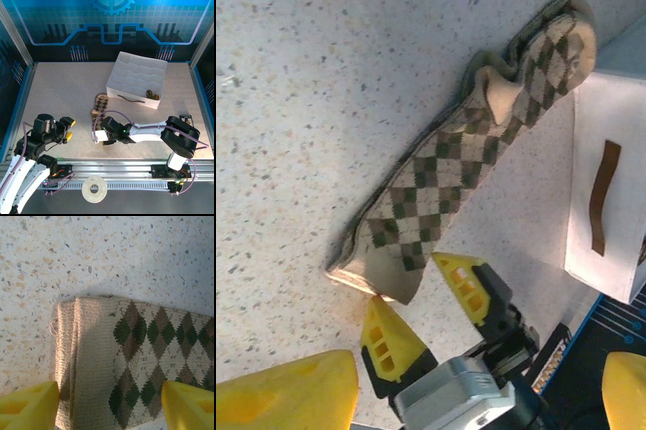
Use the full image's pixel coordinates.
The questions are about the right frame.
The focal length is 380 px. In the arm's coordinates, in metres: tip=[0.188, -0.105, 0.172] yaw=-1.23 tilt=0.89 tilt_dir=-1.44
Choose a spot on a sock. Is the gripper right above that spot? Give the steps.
Sock: pixel (456, 166)
Where the gripper would land: (218, 174)
Gap right in the image ≈ 0.150 m
Gap up in the image ≈ -0.050 m (as if seen from straight overhead; perspective puts the point's pixel above the landing spot)
Image right, in the arm's axes = (cos(yaw), sin(yaw)) = (cos(-1.23), sin(-1.23)) = (0.334, -0.942)
Image up, in the arm's axes = (-sin(yaw), cos(yaw)) = (0.942, 0.334)
Move = gap right · image right + gap up · image up = 0.150 · (0.334, -0.942) + (-0.050) · (0.942, 0.334) = (0.003, -0.158) m
Target = tip + move = (0.188, -0.105) + (0.003, -0.158) = (0.191, -0.263) m
Length of the move = √(0.003² + (-0.158)²) = 0.158 m
Lined up (within 0.02 m)? 0.158 ≥ 0.02, so no
